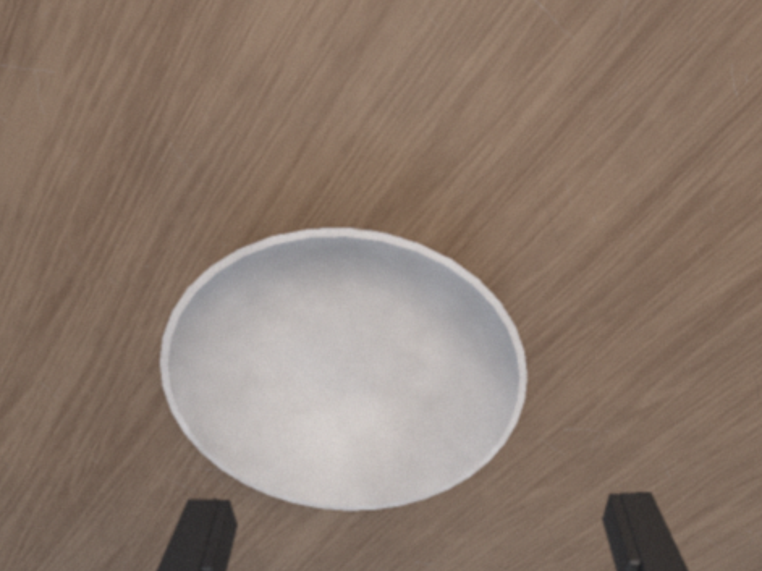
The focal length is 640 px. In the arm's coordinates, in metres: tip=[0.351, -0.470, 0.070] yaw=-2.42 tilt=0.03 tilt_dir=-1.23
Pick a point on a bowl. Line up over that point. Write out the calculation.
Bowl: pixel (343, 369)
Where the gripper would land: (411, 250)
Error right in the picture ≈ -0.034 m
Error up in the picture ≈ -0.078 m
Picture right, in the arm's axes = (cos(yaw), sin(yaw)) = (cos(-2.42), sin(-2.42)) = (-0.751, -0.661)
Picture up, in the arm's axes = (-sin(yaw), cos(yaw)) = (0.661, -0.751)
Move = error right · picture right + error up · picture up = -0.034 · (-0.751, -0.661) + (-0.078) · (0.661, -0.751) = (-0.026, 0.081) m
Goal = tip + move = (0.351, -0.470) + (-0.026, 0.081) = (0.325, -0.389) m
Distance to move = √((-0.026)² + 0.081²) = 0.085 m
Already lined up (within 0.02 m)? 0.085 ≥ 0.02, so no
